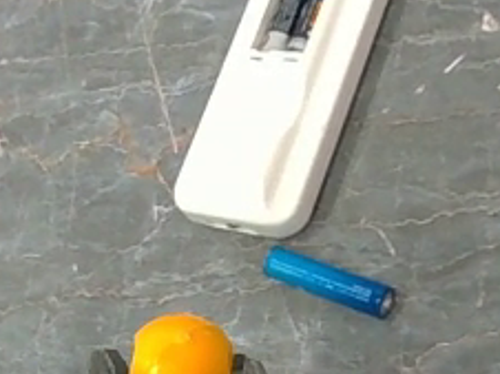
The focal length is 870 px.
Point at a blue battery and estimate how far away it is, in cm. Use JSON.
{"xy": [286, 266], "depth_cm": 26.9}
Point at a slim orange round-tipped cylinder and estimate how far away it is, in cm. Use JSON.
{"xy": [178, 372], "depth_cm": 12.3}
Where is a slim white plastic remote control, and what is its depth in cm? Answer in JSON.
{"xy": [282, 96], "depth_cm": 28.1}
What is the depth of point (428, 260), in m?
0.259
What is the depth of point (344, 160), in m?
0.285
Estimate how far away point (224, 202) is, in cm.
28.0
